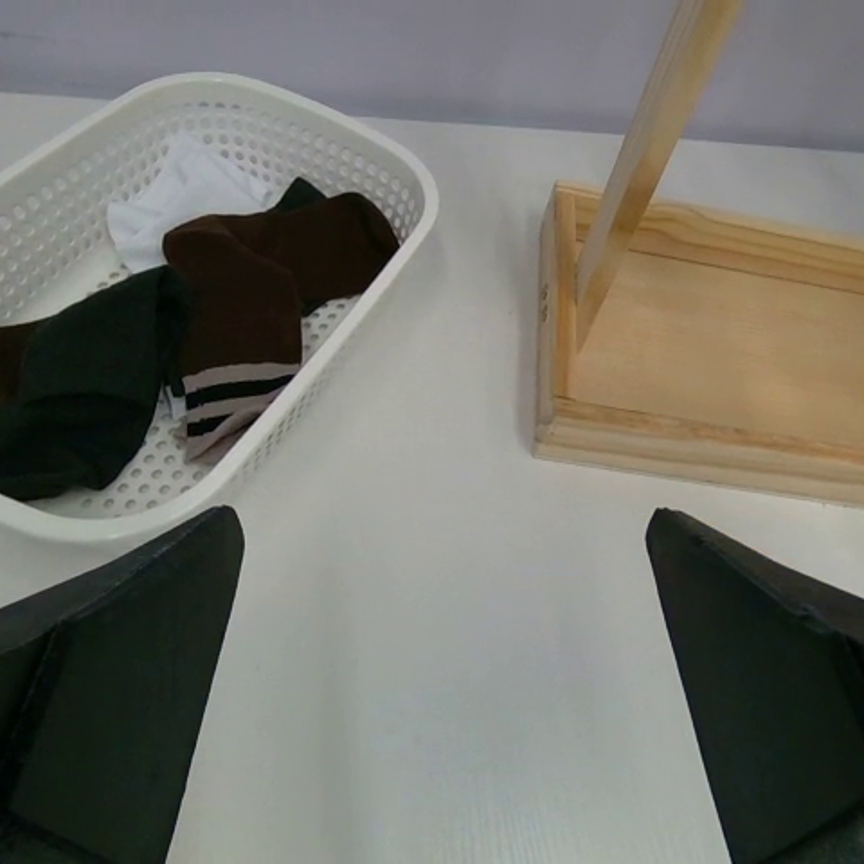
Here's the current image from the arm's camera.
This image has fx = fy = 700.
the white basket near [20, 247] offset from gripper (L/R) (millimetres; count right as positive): -283
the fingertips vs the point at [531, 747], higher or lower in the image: higher
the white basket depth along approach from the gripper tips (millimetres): 302
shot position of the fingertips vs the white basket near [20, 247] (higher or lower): lower
